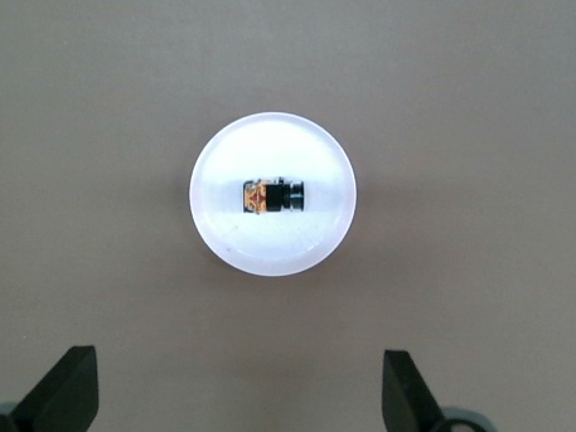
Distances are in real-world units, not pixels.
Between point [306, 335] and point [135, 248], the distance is 0.228 m.
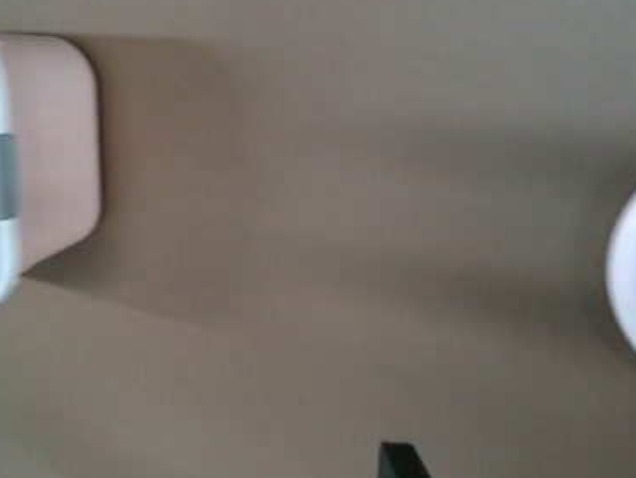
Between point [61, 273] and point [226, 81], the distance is 0.285 m.
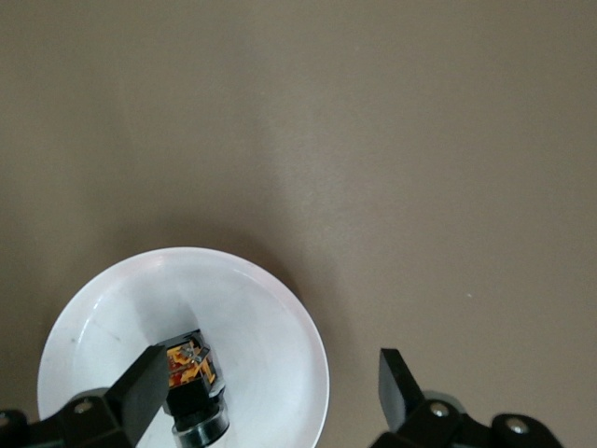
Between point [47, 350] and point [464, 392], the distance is 0.284 m.
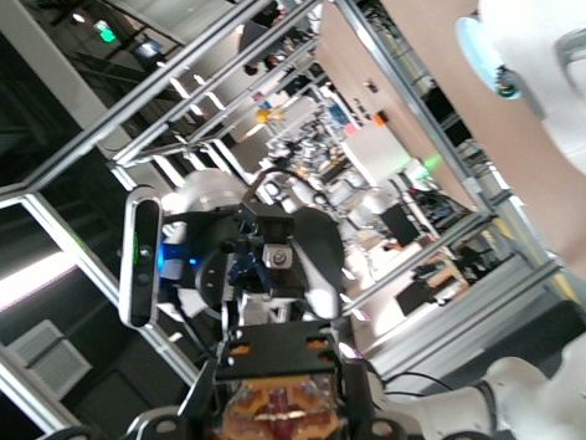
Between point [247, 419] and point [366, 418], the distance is 0.031 m.
